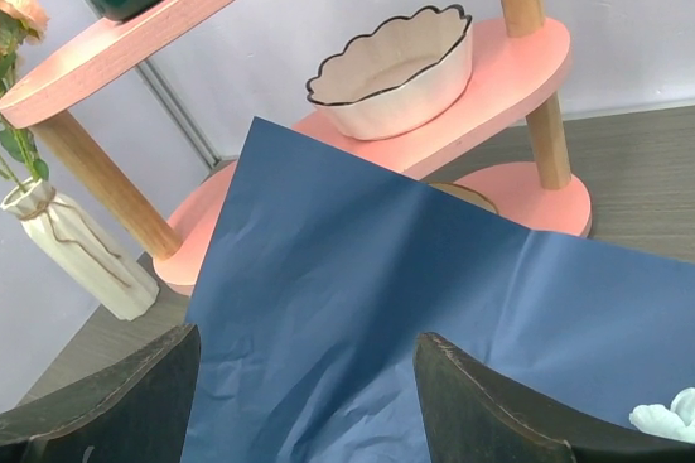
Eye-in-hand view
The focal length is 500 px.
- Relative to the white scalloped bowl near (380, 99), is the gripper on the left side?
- yes
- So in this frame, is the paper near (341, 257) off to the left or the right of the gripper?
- right
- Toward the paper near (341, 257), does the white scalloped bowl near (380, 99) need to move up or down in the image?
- down
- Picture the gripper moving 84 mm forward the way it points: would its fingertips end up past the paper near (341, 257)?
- no
